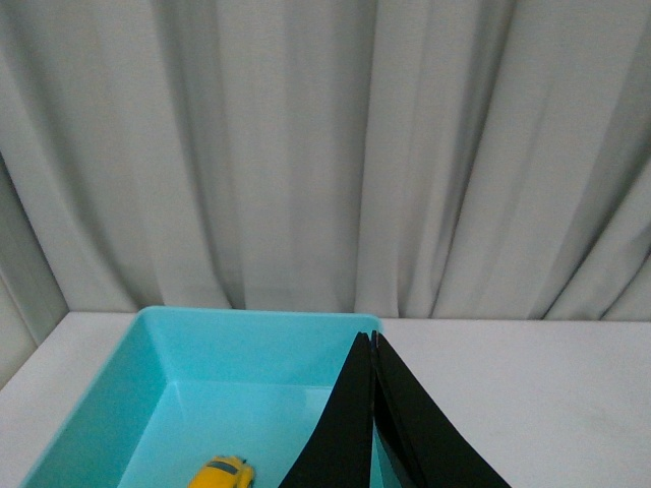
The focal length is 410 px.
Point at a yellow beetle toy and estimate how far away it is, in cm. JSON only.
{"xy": [222, 474], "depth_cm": 32.9}
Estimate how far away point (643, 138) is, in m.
0.41
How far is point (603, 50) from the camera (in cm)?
34.3
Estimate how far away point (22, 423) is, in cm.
41.2
